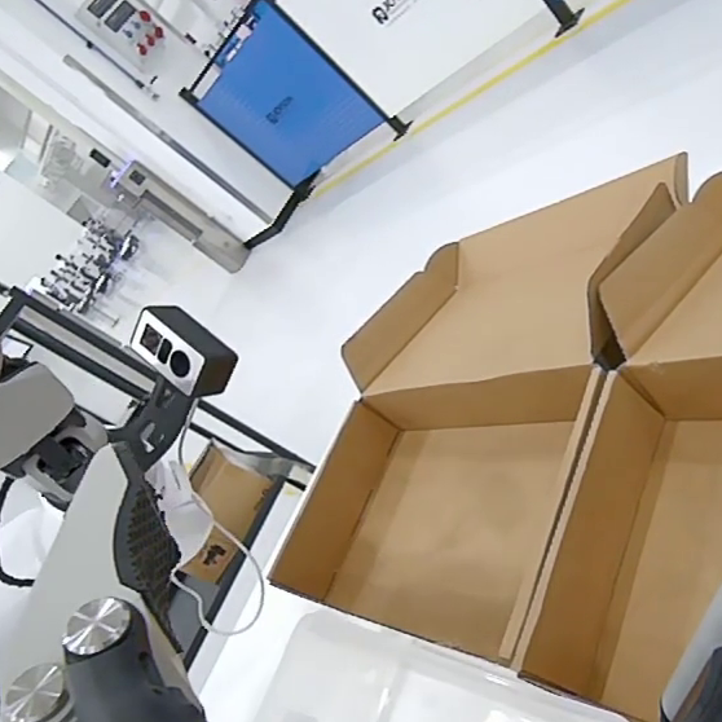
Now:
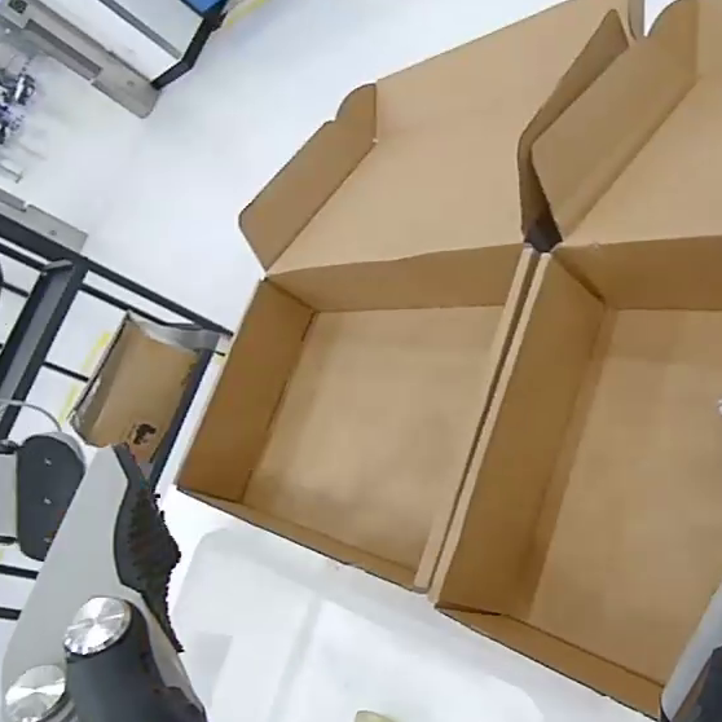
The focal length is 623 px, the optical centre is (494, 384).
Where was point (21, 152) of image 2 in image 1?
[119, 301]
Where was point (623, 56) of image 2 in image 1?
[672, 217]
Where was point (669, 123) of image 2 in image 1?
[715, 268]
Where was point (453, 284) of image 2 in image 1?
[529, 402]
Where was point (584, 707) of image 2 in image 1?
out of view
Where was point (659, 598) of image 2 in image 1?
out of view
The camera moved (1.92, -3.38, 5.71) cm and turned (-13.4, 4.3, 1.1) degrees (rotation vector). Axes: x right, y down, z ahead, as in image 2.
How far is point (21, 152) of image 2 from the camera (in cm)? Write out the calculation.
In image 1: (119, 301)
Lens distortion: too large to triangulate
Depth by eye: about 415.6 cm
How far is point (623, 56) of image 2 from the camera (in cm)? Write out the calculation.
In image 1: (672, 217)
Lens distortion: too large to triangulate
Depth by eye: about 40.8 cm
